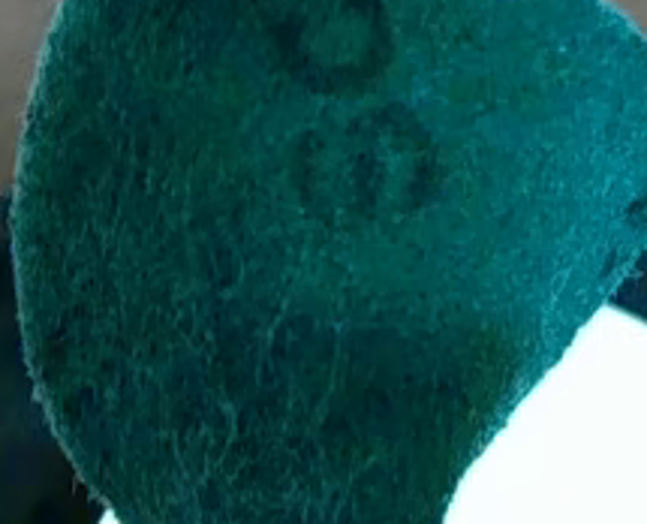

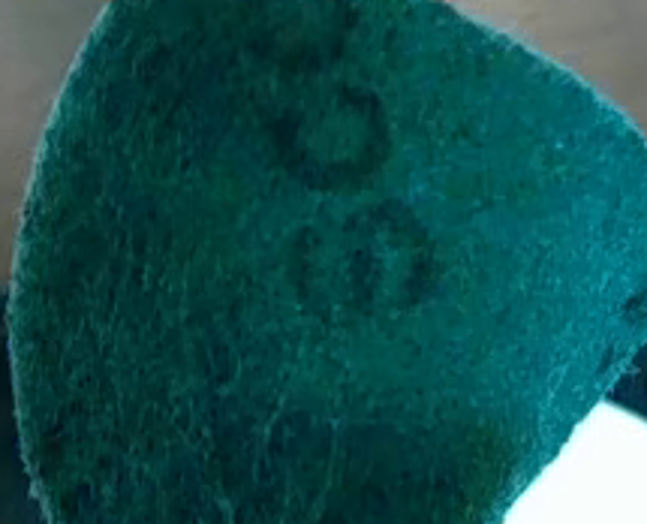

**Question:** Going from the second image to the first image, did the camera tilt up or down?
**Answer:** down

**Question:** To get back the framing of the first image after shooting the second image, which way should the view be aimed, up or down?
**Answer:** down

